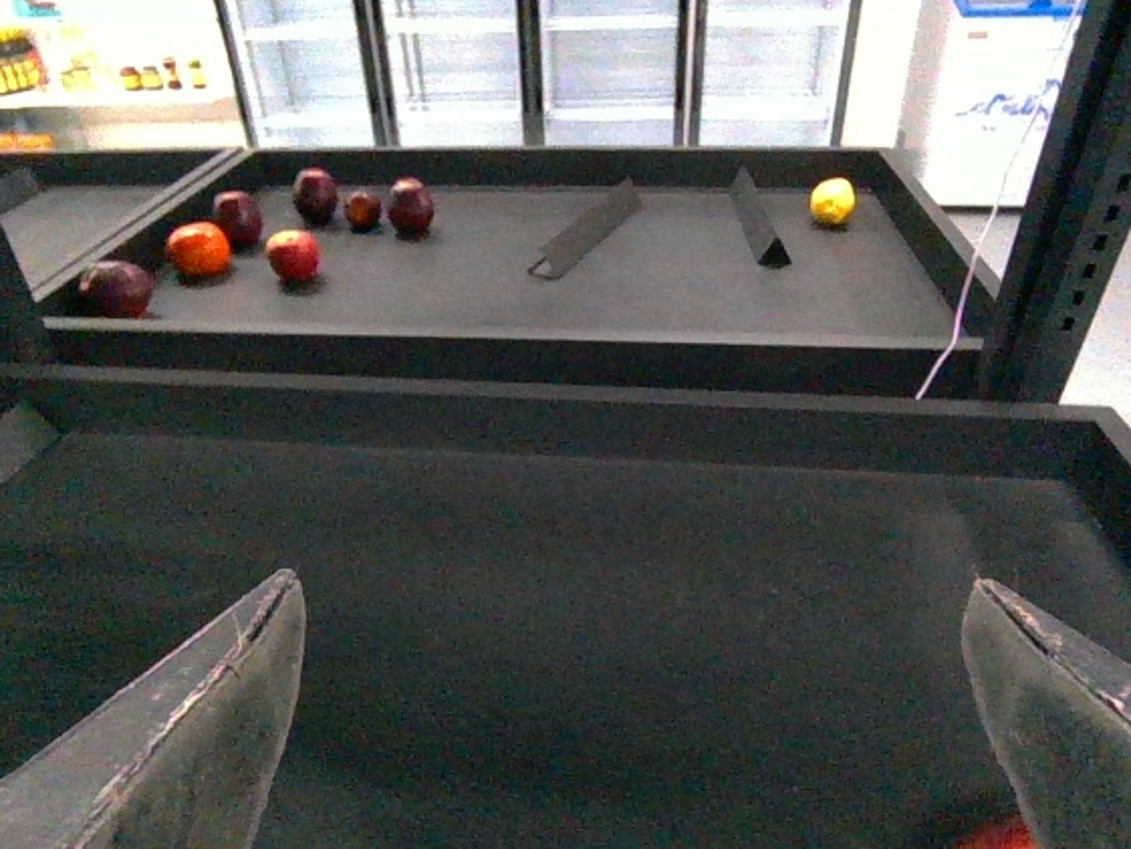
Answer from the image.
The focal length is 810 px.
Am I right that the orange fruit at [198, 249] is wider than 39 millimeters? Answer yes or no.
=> Yes
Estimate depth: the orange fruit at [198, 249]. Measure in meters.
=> Approx. 1.144 meters
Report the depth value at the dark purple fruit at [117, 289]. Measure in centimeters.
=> Approx. 102.0 centimeters
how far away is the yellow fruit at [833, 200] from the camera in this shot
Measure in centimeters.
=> Approx. 127.7 centimeters
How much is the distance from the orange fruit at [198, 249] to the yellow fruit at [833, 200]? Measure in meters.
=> Approx. 0.968 meters
